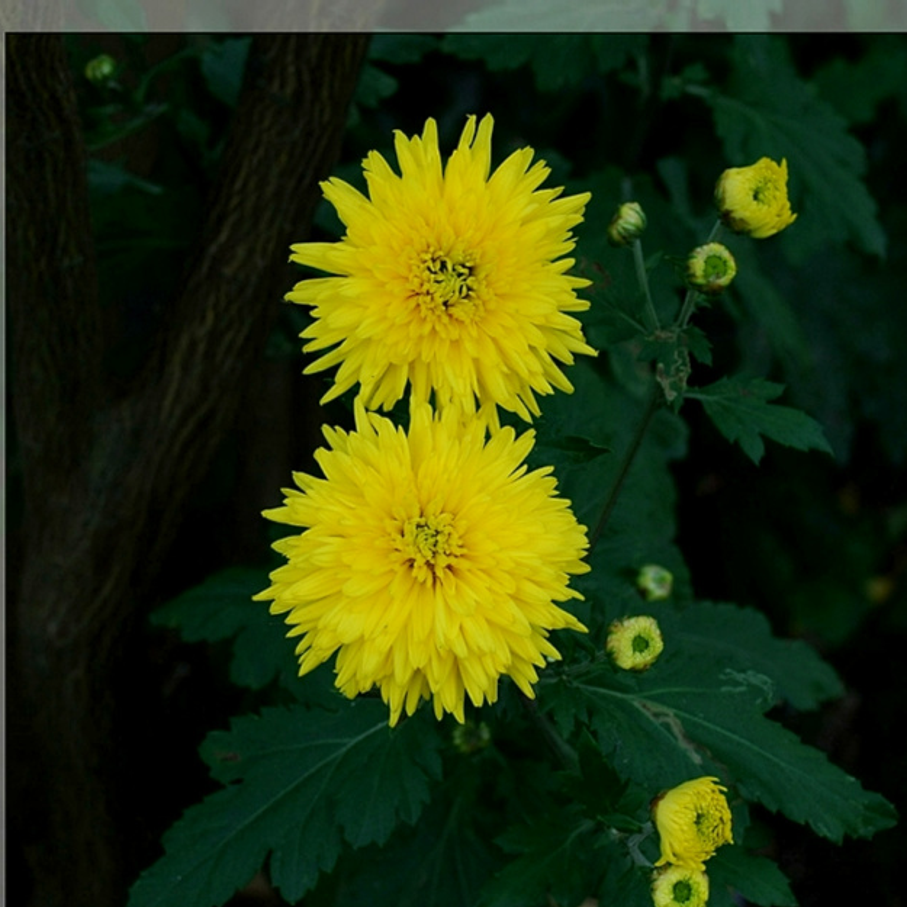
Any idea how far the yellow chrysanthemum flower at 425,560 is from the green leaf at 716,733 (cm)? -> Approximately 9.6 centimetres
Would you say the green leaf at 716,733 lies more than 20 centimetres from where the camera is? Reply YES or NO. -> YES
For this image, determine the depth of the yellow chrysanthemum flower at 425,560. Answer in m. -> Approximately 0.415 metres
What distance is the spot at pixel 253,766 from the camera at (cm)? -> Approximately 49.1 centimetres
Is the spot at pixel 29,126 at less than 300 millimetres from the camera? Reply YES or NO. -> NO
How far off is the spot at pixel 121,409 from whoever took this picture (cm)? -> Approximately 52.3 centimetres
